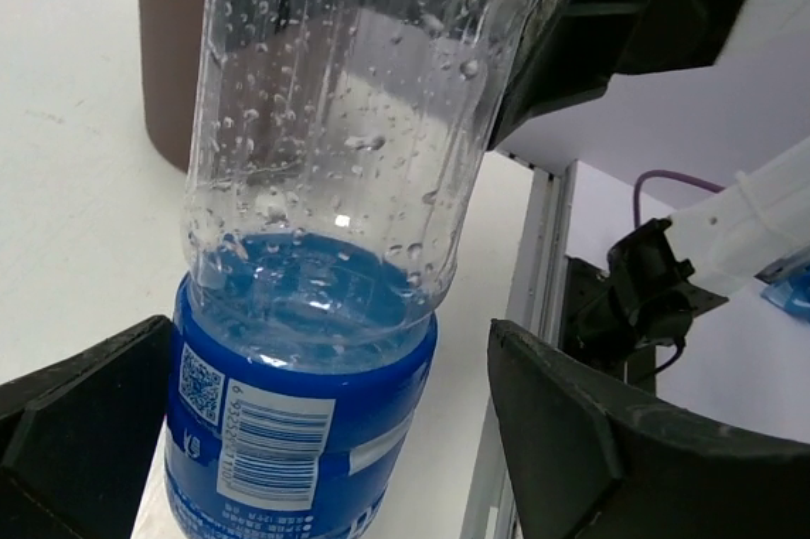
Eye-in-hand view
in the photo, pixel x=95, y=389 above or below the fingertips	below
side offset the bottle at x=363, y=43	0.7 cm to the right
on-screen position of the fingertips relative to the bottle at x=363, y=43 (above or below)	below
